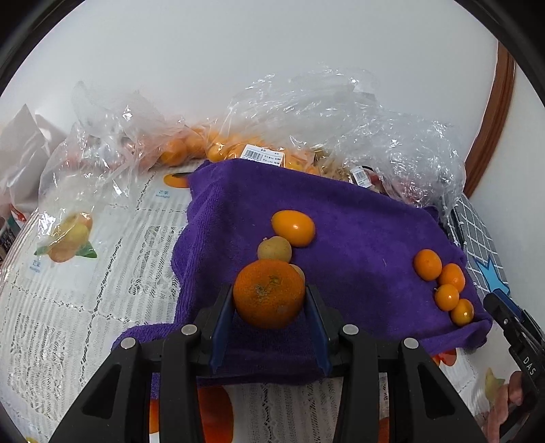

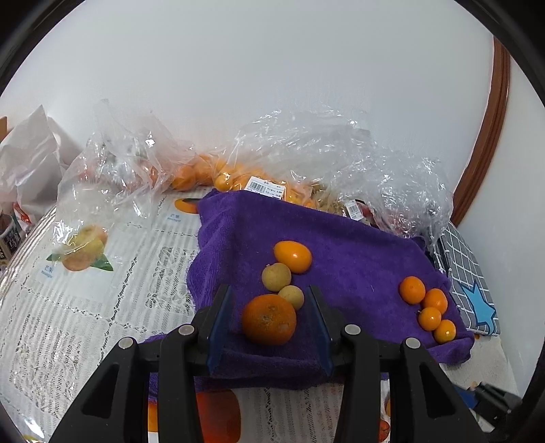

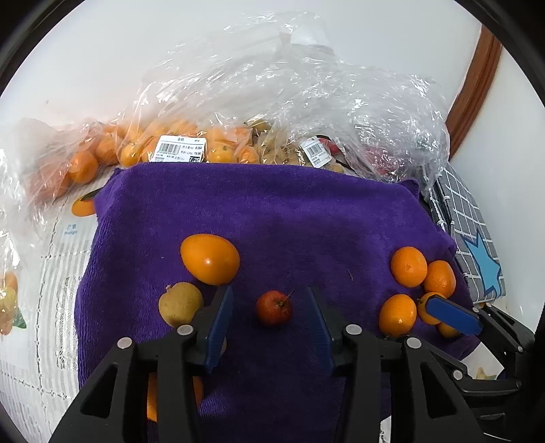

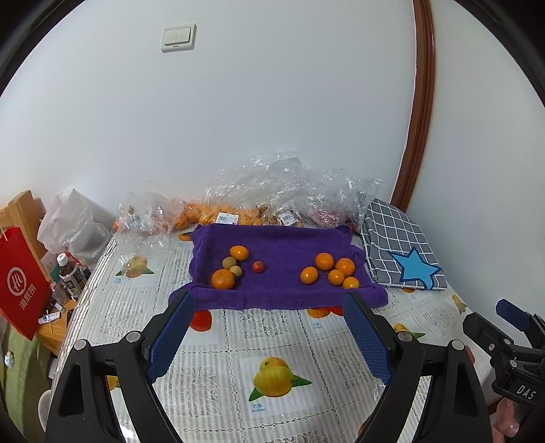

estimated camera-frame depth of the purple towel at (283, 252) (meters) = 0.473
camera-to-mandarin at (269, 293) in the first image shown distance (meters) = 0.105
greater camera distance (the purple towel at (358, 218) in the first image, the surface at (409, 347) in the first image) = purple towel at (358, 218) in the first image
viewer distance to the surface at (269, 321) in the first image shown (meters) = 0.103
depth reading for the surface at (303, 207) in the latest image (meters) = 0.558
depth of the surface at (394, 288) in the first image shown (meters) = 0.188
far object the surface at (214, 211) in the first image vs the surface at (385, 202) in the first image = surface at (385, 202) in the first image
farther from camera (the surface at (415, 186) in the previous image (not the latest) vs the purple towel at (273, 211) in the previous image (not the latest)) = surface at (415, 186) in the previous image (not the latest)
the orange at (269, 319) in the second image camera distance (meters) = 0.138
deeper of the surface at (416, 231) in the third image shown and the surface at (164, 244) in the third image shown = surface at (416, 231) in the third image shown
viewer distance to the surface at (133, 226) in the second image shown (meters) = 0.203
